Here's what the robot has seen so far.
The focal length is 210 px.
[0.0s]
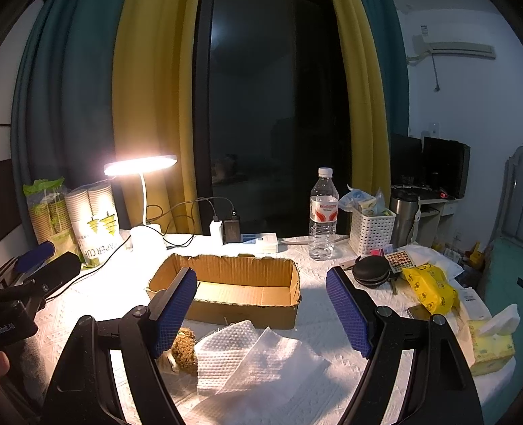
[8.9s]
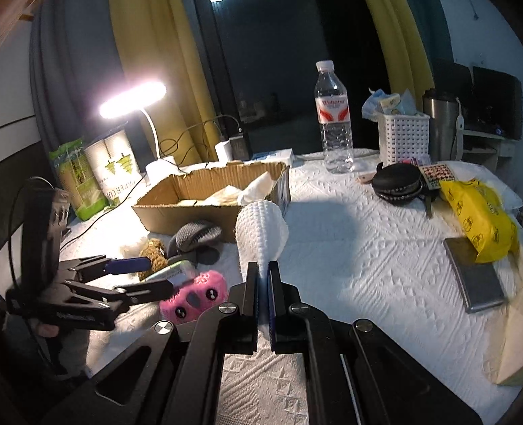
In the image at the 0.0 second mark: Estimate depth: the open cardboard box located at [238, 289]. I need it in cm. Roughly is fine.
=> About 40 centimeters from the camera.
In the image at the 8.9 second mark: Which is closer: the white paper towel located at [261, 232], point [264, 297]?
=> Pretty sure it's point [264, 297].
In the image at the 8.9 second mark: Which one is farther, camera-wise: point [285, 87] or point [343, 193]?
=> Point [285, 87] sits farther back.
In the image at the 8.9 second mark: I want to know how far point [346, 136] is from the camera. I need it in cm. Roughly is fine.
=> Looks like 35 centimeters.
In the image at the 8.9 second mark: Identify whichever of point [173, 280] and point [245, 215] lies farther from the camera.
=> The more distant is point [173, 280].
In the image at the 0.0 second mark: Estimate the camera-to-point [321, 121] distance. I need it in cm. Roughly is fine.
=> Roughly 95 centimeters.
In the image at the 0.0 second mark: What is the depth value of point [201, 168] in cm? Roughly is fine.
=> Depth: 87 centimeters.
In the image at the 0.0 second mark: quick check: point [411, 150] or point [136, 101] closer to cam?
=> Point [136, 101].
